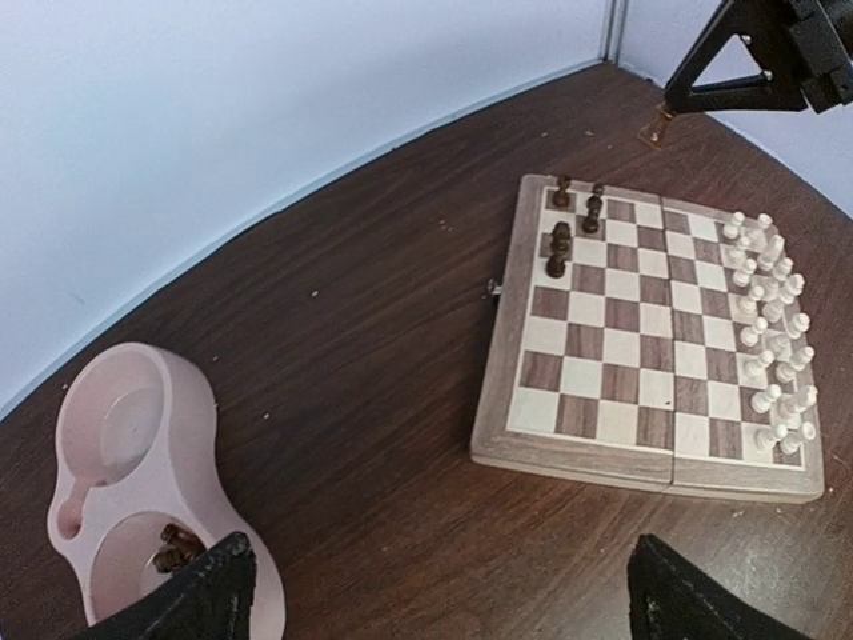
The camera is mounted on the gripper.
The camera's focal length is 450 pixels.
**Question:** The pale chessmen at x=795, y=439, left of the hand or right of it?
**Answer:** Easy: right.

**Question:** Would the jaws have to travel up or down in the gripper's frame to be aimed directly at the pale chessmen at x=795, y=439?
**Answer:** To aim directly at the pale chessmen at x=795, y=439, the end effector must shift, in its own frame, down.

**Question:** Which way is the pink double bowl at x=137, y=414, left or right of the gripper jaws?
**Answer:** My answer: left.

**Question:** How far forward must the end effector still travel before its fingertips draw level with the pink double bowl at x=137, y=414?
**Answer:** 21 cm or so.

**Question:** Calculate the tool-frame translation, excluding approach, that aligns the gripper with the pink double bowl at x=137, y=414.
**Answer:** It's 27 cm to the left and 12 cm down in the gripper's frame.

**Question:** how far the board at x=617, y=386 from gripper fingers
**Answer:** It's 25 cm.

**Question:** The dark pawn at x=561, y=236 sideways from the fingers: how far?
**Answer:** 9 cm to the right.

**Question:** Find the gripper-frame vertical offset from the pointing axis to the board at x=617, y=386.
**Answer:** The up/down move of the end effector in its own frame that lines it up with the board at x=617, y=386 is 8 cm down.

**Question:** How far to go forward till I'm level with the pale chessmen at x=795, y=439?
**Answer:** Still 14 cm.

